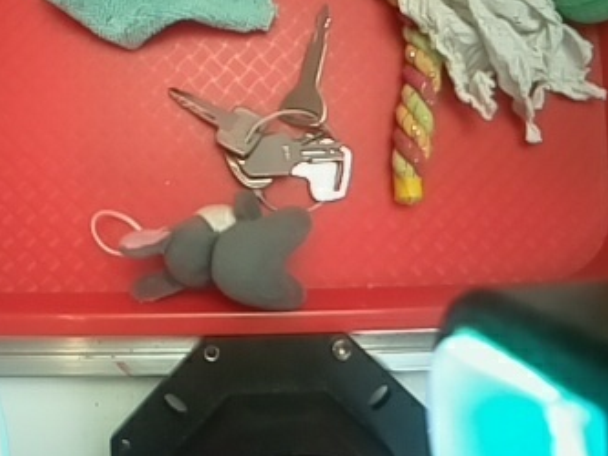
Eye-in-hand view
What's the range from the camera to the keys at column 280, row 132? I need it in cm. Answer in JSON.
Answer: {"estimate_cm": 28.6}
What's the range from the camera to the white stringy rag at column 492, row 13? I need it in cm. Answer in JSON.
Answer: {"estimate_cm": 28.1}
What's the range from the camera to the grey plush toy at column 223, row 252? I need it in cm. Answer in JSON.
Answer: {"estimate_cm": 25.1}
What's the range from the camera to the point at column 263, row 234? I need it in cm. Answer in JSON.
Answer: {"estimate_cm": 25.6}
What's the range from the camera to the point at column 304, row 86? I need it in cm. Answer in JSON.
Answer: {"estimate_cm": 28.7}
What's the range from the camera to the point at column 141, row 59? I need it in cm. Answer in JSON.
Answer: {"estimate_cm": 27.7}
